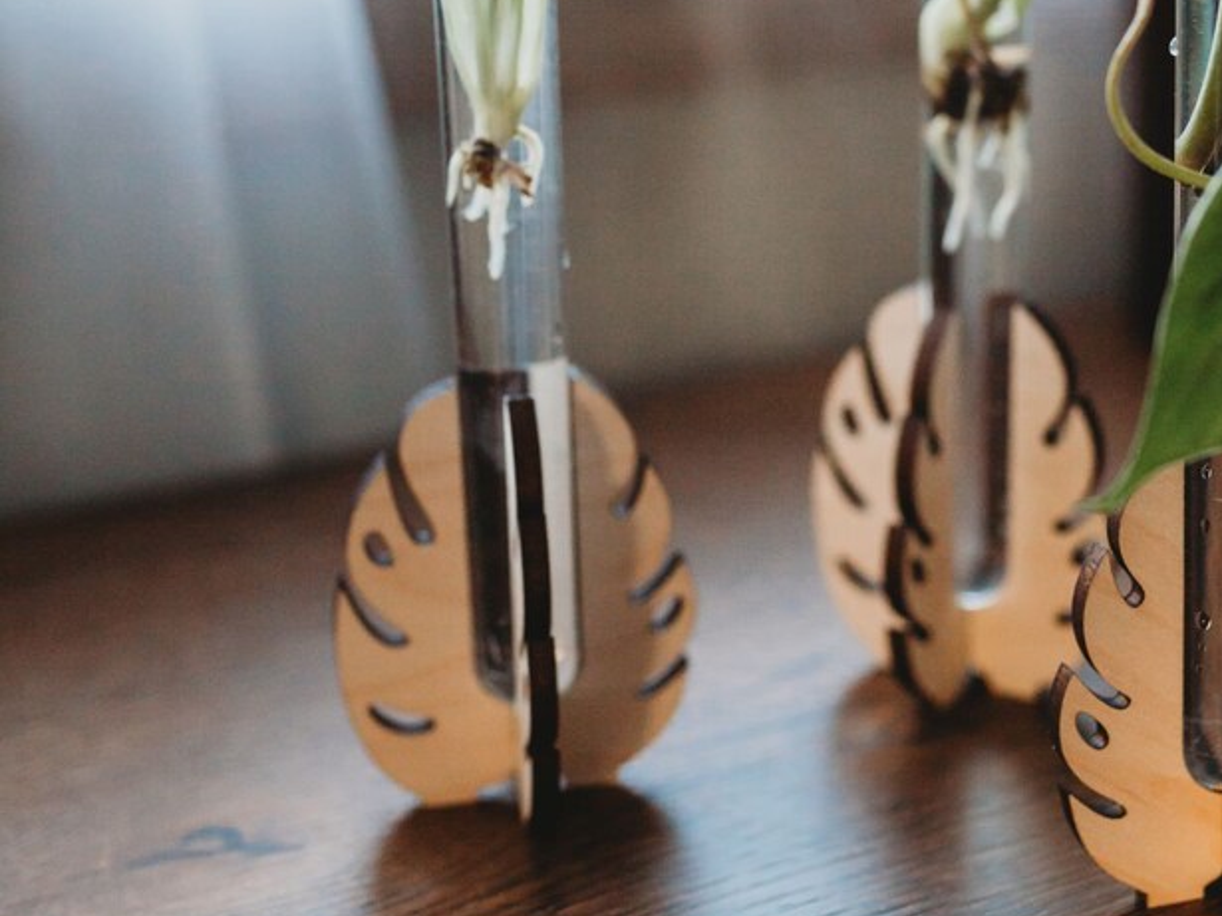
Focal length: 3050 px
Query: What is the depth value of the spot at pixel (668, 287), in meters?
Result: ~0.742 m
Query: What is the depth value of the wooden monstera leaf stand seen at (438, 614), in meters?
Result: ~0.511 m
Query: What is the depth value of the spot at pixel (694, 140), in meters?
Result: ~0.733 m
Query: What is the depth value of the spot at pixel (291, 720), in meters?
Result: ~0.561 m
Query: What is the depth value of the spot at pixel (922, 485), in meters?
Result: ~0.542 m
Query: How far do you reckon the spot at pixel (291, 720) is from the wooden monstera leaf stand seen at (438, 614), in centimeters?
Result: ~6.5 cm
